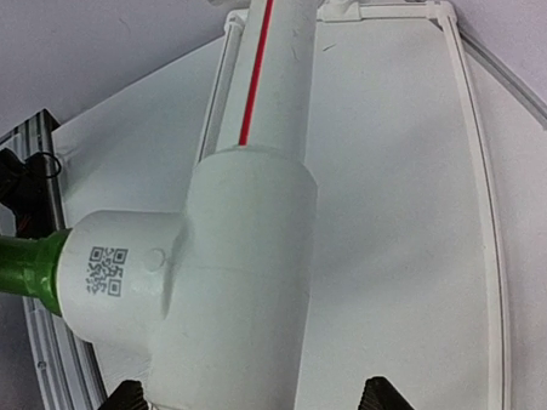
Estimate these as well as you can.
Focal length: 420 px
the point at <542, 358> camera range = 39.0 cm
the point at <137, 343> range from camera = 8.5 cm
z offset the point at <9, 303> from the point at <379, 272> = 7.3 cm
the point at <46, 379> distance from viewpoint = 48.4 cm
farther of the point at <522, 180> and the point at <389, 107> = The point at <389, 107>
point-to-point distance the point at <379, 272>–the point at <46, 379> = 46.4 cm
